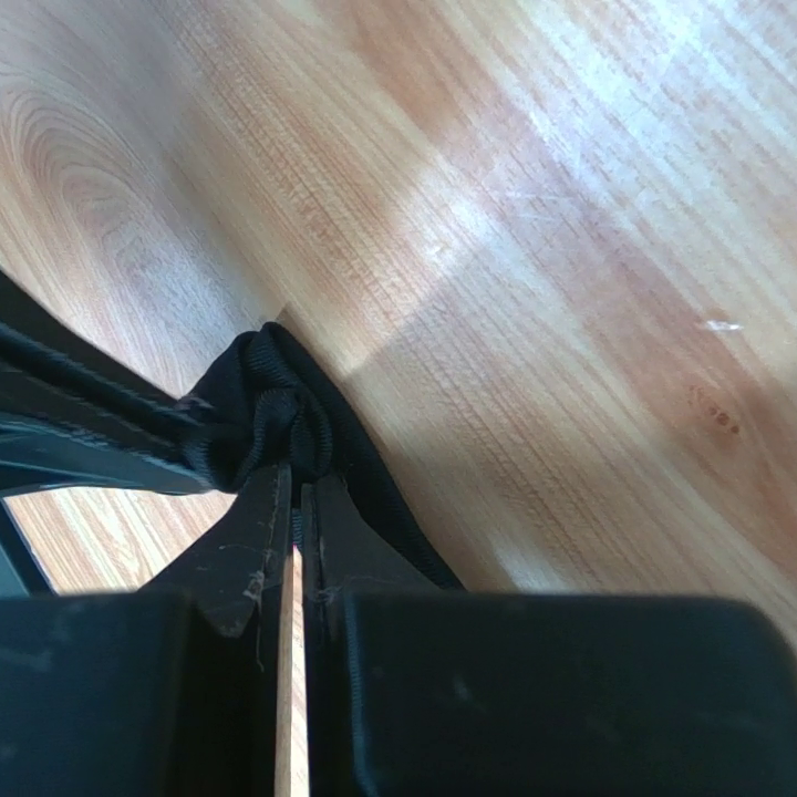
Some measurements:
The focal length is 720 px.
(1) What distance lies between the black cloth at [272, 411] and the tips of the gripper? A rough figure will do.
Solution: It's 0.02 metres.
